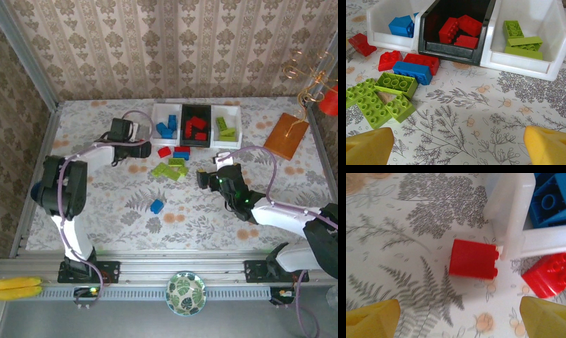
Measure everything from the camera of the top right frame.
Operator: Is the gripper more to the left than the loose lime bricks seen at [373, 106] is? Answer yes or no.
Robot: No.
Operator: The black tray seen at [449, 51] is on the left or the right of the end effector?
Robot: left
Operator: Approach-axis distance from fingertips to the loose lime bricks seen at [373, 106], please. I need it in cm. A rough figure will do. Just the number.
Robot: 11
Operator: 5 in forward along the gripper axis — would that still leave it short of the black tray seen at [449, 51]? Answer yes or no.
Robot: Yes.
